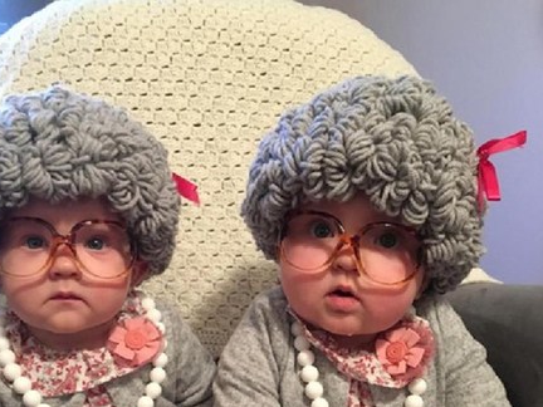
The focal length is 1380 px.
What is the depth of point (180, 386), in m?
1.274
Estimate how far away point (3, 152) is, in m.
1.118
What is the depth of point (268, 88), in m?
1.399
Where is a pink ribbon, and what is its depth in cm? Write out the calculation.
Position in the image: (489, 168)
Edges: (478, 207), (522, 130)
Apparent size = √((522 - 478)² + (207 - 130)²) = 89 px
Real size ≈ 7.7 cm
Depth = focal length × real size / apparent size = 1380 × 7.7 / 89 = 119.4 cm
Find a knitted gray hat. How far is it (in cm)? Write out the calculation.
Position in the image: (377, 166)
Edges: (262, 141), (475, 191)
Apparent size = √((475 - 262)² + (191 - 141)²) = 219 px
Real size ≈ 18.0 cm
Depth = focal length × real size / apparent size = 1380 × 18.0 / 219 = 113.4 cm
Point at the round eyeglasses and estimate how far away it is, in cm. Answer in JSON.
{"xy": [81, 240], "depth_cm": 116.9}
